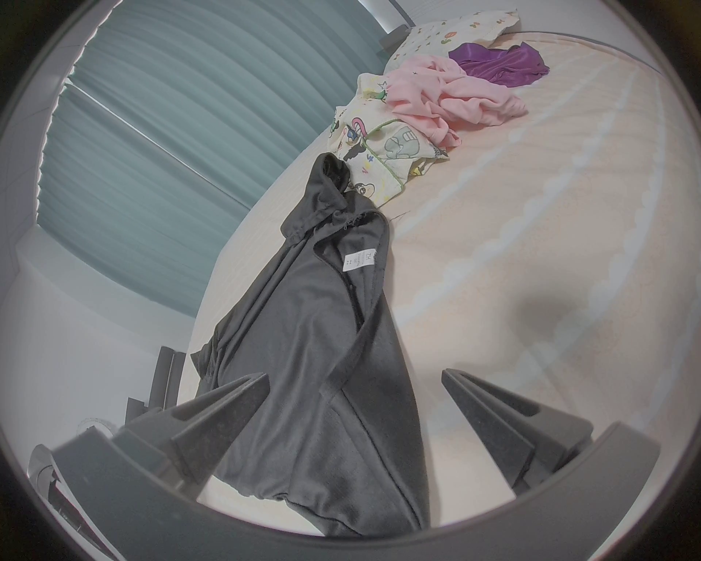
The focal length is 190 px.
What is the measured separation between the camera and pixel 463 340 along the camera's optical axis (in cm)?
10.5

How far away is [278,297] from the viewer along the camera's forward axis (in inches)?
10.77

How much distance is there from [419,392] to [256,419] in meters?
0.201

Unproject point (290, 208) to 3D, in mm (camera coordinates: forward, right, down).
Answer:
(461, -155, -188)

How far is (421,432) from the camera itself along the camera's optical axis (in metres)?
0.093

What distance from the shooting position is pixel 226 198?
1261 millimetres

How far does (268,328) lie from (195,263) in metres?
1.927

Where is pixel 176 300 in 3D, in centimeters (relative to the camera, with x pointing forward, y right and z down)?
(174.0, -205.3, 22.9)

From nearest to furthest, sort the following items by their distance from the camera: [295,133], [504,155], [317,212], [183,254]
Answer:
[504,155], [317,212], [295,133], [183,254]

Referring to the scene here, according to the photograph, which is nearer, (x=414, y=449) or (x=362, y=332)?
(x=414, y=449)

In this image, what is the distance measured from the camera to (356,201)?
0.238 meters

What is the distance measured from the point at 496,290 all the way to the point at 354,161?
0.232 m

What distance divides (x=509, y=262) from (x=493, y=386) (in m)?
0.085

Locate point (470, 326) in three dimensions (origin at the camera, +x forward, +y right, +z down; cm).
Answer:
(10.6, 7.7, 2.9)

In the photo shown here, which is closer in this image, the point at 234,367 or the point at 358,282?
the point at 358,282

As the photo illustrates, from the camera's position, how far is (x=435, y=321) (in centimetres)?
12.3

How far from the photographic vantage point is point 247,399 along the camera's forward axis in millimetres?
69

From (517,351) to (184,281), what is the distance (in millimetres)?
2422

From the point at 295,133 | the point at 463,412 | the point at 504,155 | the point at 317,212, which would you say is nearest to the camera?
the point at 463,412

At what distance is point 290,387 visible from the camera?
17.5cm

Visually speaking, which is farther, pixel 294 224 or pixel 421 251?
pixel 294 224

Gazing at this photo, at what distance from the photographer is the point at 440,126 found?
165 mm

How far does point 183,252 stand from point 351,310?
79.93 inches
